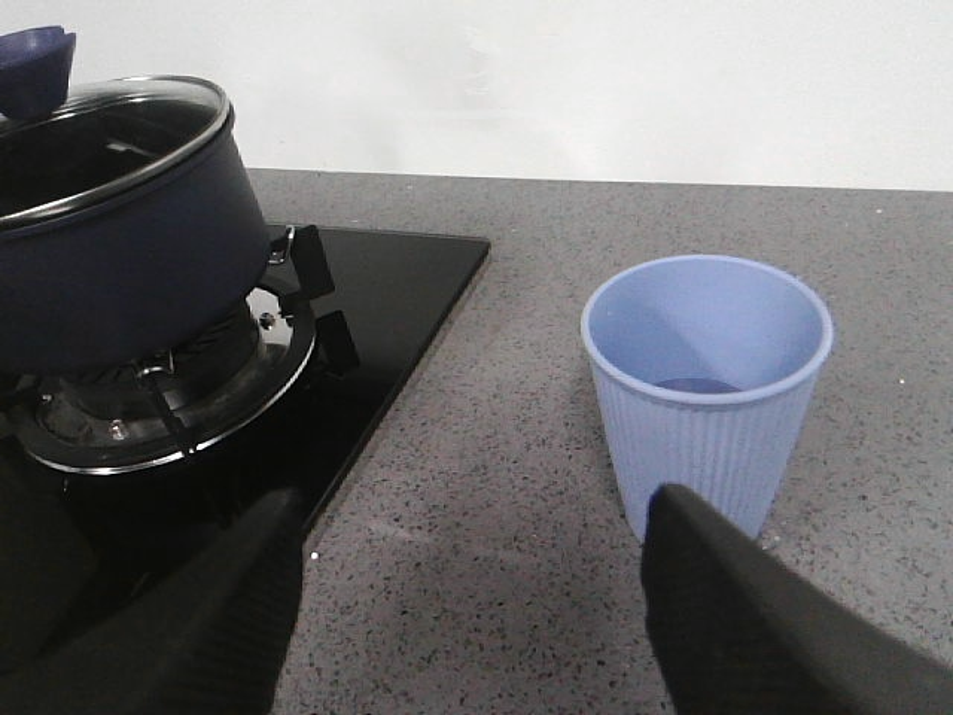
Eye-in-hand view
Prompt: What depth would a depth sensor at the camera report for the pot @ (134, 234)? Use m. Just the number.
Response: 0.320

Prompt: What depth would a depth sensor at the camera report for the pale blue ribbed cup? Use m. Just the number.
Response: 0.300

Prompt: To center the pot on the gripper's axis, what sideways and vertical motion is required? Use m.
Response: 0.149 left and 0.002 up

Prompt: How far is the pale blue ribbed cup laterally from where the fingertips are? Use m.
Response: 0.096 right

